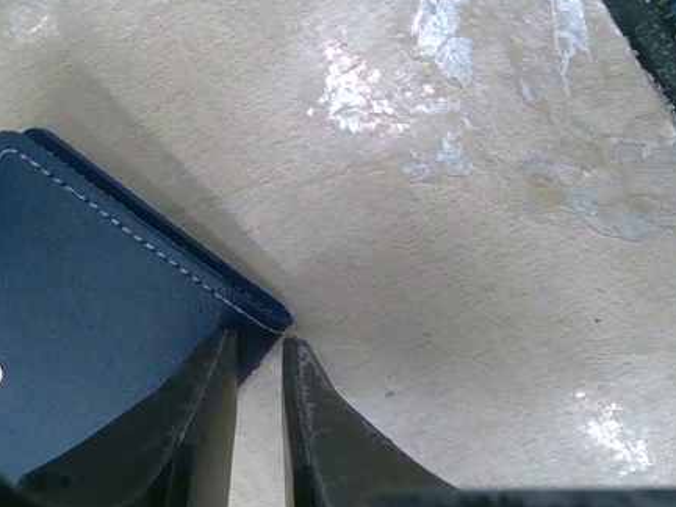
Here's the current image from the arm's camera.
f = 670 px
Prompt: Compute the depth of the surface at 58,443 in camera coordinates. (in mm) Number only.
Response: 151

Prompt: How far away does the navy card holder @ 46,284 sit from the point where this was shot in mm? Number only.
Response: 141

Prompt: Report the depth value at the surface at 345,207. (in mm) Number only.
Response: 150

Prompt: Judging from the image, how far is the surface at 254,340 from the navy card holder @ 46,284 in mm? Number only.
Response: 47

